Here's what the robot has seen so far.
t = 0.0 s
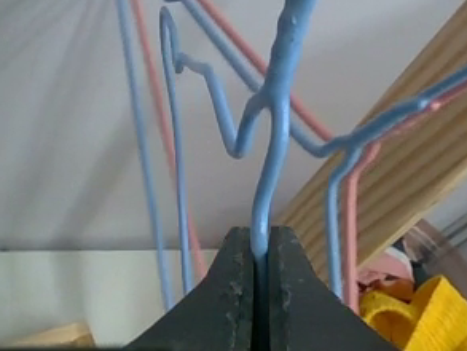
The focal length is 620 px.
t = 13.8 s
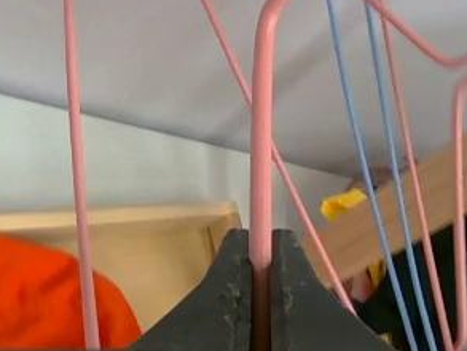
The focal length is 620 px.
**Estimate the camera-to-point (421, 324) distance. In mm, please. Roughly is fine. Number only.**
635

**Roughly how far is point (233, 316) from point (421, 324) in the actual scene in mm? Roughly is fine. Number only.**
592

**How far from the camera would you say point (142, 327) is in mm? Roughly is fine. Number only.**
638

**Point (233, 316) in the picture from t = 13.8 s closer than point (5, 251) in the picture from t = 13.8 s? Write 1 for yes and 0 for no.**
1

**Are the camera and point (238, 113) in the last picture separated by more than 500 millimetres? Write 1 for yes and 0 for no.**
1

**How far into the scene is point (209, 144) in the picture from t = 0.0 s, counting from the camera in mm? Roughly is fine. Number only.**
591

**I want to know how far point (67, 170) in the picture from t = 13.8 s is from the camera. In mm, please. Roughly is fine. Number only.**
678

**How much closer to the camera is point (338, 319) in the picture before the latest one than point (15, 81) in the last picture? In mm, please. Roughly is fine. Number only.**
577

